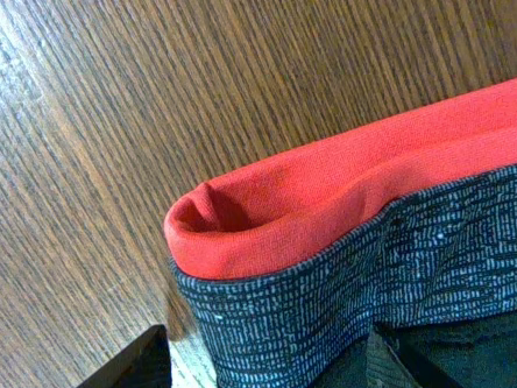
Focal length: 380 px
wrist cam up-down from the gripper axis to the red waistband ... Up by 4 cm.
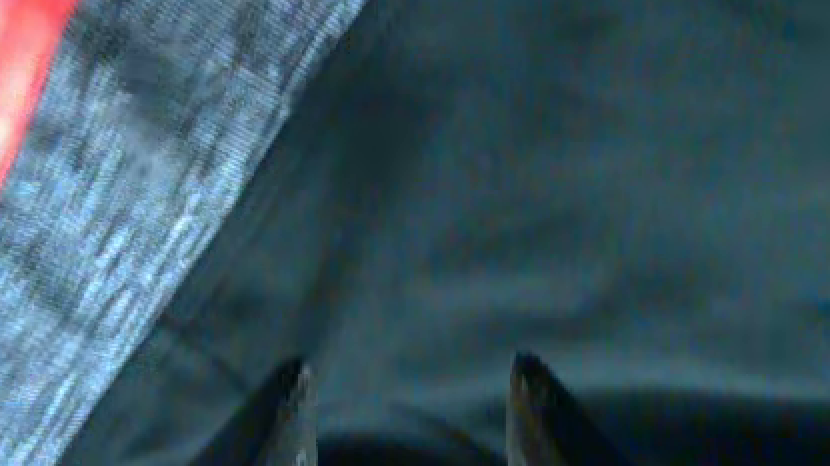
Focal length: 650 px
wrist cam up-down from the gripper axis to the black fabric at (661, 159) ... Up by 2 cm.
